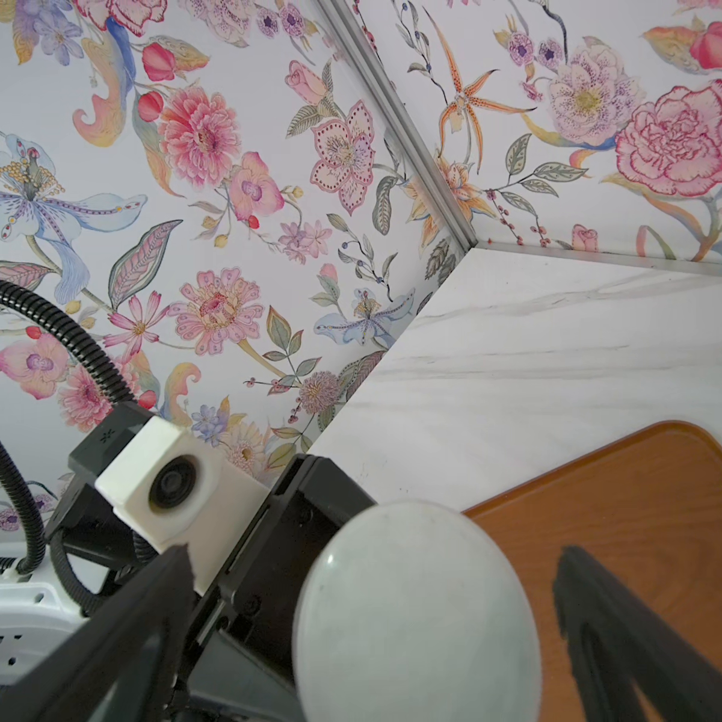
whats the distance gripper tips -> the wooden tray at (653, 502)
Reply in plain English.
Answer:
roughly 41.9 centimetres
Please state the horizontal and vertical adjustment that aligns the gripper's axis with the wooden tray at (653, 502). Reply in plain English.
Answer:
Go 27.3 centimetres right and 21.8 centimetres down.
